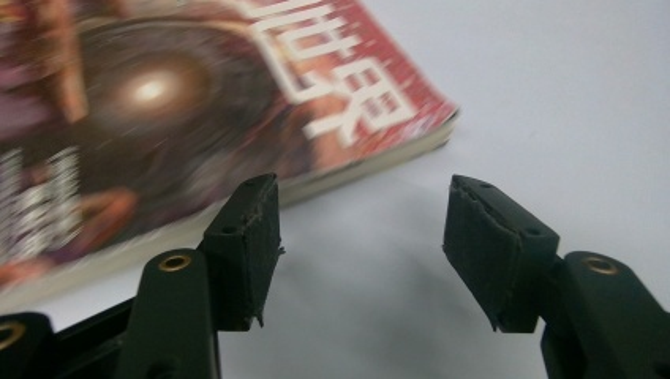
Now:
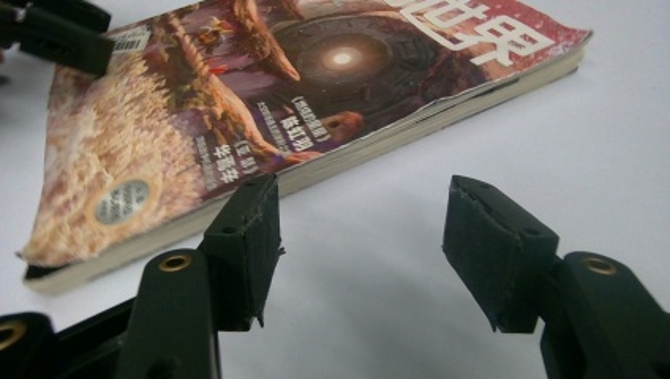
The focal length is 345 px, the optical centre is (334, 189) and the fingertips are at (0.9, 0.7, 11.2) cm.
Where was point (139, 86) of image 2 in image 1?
out of view
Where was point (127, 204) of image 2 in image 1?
out of view
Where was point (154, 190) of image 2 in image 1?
out of view
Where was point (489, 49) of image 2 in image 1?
[336, 109]
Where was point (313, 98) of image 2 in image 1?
[87, 155]
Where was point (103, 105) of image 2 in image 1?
out of view
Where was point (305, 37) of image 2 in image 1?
[115, 50]
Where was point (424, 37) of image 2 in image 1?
[264, 70]
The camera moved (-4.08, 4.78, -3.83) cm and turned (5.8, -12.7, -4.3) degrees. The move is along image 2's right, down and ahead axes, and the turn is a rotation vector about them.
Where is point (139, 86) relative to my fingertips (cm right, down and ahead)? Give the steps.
Match in image 1: out of view, so can't triangulate
Depth ≈ 19.0 cm
Right of the camera = (x - centre x) × depth / focal length = (139 - 334) × 19.0 / 345 = -10.7 cm
Down from the camera = (y - centre y) × depth / focal length = (86 - 189) × 19.0 / 345 = -5.7 cm
Offset = (right, down, depth) - fingertips = (-10.7, -5.7, 19.0) - (0.9, 0.7, 11.2) = (-11.6, -6.4, 7.8) cm
Would closing now pinch that exact spot? no
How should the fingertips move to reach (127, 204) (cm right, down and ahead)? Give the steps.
Match in image 1: out of view, so can't triangulate
Depth ≈ 14.3 cm
Right of the camera = (x - centre x) × depth / focal length = (127 - 334) × 14.3 / 345 = -8.6 cm
Down from the camera = (y - centre y) × depth / focal length = (204 - 189) × 14.3 / 345 = 0.6 cm
Offset = (right, down, depth) - fingertips = (-8.6, 0.6, 14.3) - (0.9, 0.7, 11.2) = (-9.5, -0.1, 3.1) cm
Would closing now pinch that exact spot? no
